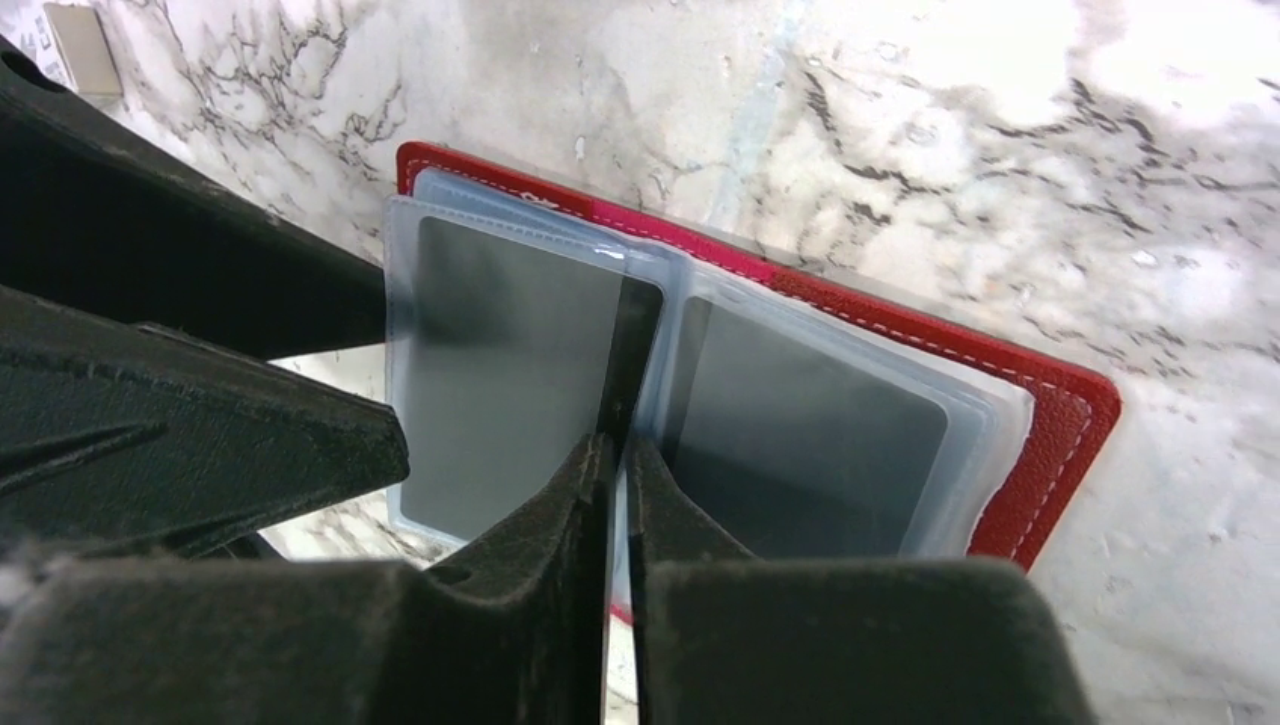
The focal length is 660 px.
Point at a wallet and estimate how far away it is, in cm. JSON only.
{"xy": [864, 431], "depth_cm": 11.7}
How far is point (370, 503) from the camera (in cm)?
23.4
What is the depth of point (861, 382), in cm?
11.5
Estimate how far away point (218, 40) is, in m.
0.203
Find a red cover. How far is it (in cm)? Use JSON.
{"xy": [1078, 399], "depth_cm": 10.2}
